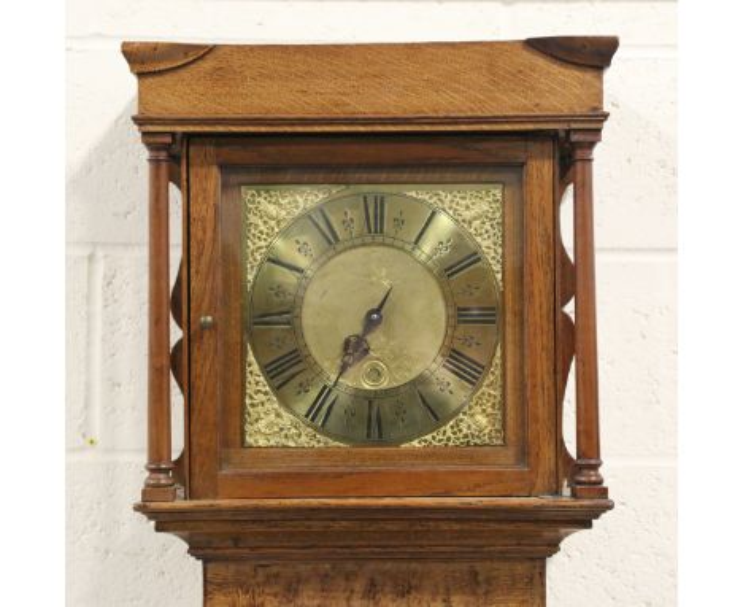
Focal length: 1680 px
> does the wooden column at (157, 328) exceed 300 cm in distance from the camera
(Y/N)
N
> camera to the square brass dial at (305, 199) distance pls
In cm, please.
I'd say 173.3 cm.
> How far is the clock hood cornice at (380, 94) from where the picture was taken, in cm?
The clock hood cornice at (380, 94) sits about 170.8 cm away.
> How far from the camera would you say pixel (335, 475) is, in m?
Its depth is about 1.711 m.
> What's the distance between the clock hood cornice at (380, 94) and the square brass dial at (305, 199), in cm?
Around 13.3 cm, point to point.
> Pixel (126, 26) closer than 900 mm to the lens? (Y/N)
N
